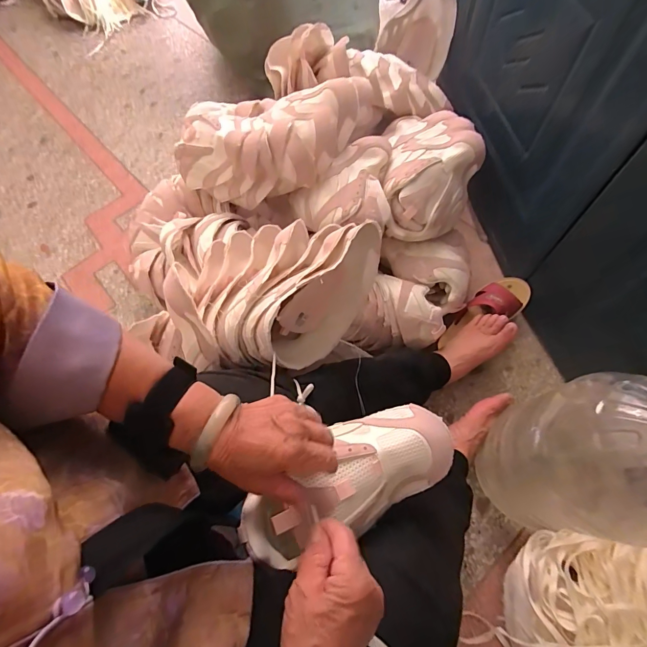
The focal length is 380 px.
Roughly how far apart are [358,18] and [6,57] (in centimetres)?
126.8

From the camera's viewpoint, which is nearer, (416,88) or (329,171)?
(329,171)

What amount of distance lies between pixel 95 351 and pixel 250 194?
538mm

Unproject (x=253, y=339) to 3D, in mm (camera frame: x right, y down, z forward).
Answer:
(-93, 21, 501)

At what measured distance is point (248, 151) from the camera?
2.167ft

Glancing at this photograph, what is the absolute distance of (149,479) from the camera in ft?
1.063

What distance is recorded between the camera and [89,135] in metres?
1.145

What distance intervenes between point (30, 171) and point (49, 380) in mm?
1185

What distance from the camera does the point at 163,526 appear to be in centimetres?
27.8

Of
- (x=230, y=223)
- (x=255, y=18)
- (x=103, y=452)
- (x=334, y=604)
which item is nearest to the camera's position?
(x=334, y=604)

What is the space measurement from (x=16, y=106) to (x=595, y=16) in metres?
1.598

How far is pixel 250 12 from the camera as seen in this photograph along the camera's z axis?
877mm

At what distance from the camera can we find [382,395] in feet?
1.752

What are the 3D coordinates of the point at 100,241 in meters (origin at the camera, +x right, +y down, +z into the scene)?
(-0.589, -0.216, 0.991)

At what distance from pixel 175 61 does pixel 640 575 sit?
1740 millimetres

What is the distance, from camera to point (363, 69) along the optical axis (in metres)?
0.788

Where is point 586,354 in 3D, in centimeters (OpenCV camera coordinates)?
(44.4, 5.3, 63.6)

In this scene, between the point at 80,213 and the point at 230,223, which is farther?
the point at 80,213

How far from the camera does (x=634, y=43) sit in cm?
46.1

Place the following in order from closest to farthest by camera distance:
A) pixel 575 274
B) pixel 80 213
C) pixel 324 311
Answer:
pixel 324 311 < pixel 575 274 < pixel 80 213

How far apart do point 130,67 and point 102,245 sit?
72.1 centimetres

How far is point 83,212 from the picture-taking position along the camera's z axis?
102.6cm

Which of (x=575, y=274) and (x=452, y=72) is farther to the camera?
(x=452, y=72)
